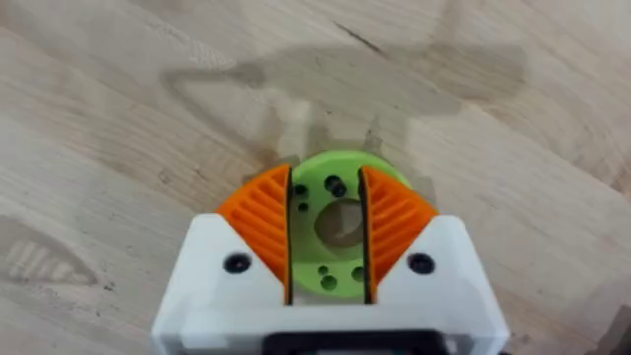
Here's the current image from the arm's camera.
Tell me the distance from the viewpoint to pixel <428, 162>. Tell me briefly.
Somewhere near 22.7 cm.
Can you estimate how far pixel <129, 258> is from the lime-green round disc located at <335, 219>? Tell me briefly.
Just about 13.3 cm.
Which one's nearer, pixel <59, 322> or pixel <268, 230>? Tell me briefly.
pixel <268, 230>
Depth to the lime-green round disc located at <335, 219>, please. Answer in a sentence.
The depth is 22.9 cm.
If I'm looking through this camera, how far away is pixel <592, 276>? Tell me briefly.
Roughly 24.6 cm.
Can you measure pixel <606, 296> to pixel <59, 322>? Tell me briefly.
approx 36.7 cm
How far apart are pixel <428, 162> and pixel <592, 276> in real space, point to point? Tell me briefly.
Around 14.0 cm.
